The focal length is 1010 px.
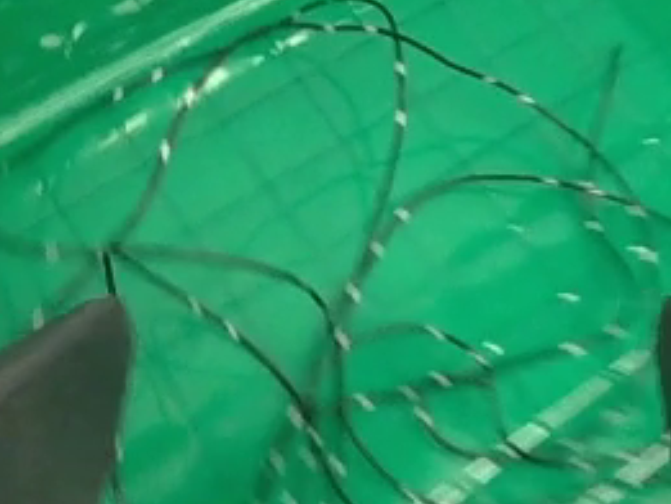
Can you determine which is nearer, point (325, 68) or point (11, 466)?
point (11, 466)

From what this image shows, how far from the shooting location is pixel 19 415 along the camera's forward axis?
11.2 cm

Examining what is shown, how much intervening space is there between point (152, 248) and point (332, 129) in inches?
2.54

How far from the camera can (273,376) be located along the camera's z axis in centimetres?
28.2

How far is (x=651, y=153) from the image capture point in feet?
1.026

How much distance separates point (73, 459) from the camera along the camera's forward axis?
0.130 m

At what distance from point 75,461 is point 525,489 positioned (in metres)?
0.173

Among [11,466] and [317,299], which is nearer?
[11,466]

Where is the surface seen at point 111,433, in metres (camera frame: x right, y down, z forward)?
(-0.032, 0.026, 0.145)

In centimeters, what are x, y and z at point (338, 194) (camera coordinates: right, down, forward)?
(-0.1, -1.7, 30.1)

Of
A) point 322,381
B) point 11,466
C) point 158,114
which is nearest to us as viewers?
point 11,466

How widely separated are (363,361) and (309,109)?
80mm

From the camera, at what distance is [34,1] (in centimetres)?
25.9

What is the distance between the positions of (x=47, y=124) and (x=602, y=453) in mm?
186

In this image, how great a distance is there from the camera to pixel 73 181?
0.296 meters

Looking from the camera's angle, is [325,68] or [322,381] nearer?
[322,381]

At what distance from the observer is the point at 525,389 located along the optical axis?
28.6 centimetres

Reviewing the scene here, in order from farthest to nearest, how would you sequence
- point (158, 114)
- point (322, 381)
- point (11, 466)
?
point (158, 114)
point (322, 381)
point (11, 466)

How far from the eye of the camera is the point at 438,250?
0.297m

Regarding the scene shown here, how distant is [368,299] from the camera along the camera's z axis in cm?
29.1

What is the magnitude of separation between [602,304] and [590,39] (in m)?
0.090

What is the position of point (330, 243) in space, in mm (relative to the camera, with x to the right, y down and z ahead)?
(-3, -2, 296)

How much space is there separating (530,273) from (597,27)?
9.0 cm
